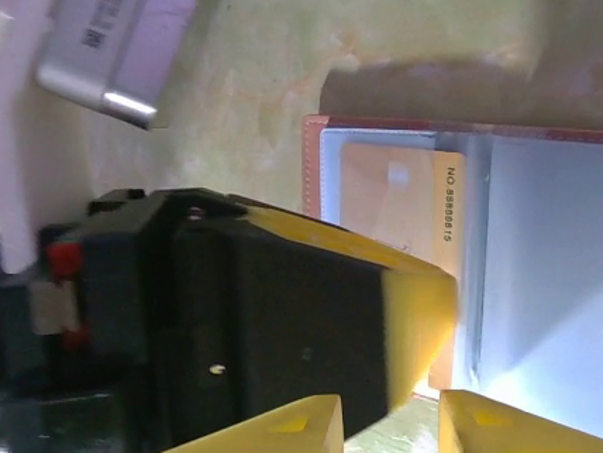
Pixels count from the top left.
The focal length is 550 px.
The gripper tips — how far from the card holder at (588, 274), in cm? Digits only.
8.6
